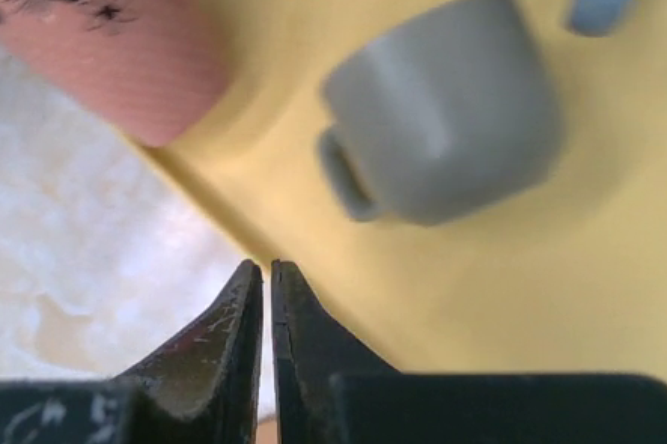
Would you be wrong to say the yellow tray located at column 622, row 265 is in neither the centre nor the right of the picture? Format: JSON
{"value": "yes"}

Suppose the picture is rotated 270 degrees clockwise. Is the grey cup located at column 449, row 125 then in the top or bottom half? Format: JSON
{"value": "top"}

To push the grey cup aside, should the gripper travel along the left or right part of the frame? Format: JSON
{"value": "right"}

